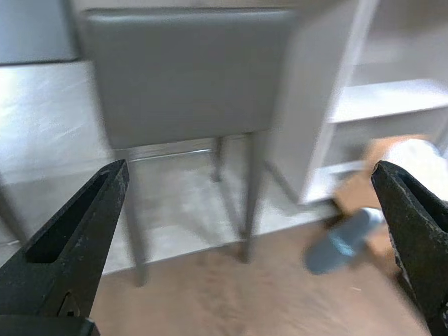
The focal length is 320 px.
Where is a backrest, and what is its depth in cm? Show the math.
Pixel: (188, 62)
Edge pixels: (96, 79), (280, 76)
Apparent size = sqrt((280 - 96)^2 + (79 - 76)^2) = 184 px
True size: about 34.4 cm
Depth = focal length * true size / apparent size = 320 * 34.4 / 184 = 59.8 cm
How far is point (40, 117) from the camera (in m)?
1.61
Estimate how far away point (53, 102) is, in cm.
172.6
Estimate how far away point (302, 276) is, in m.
1.06
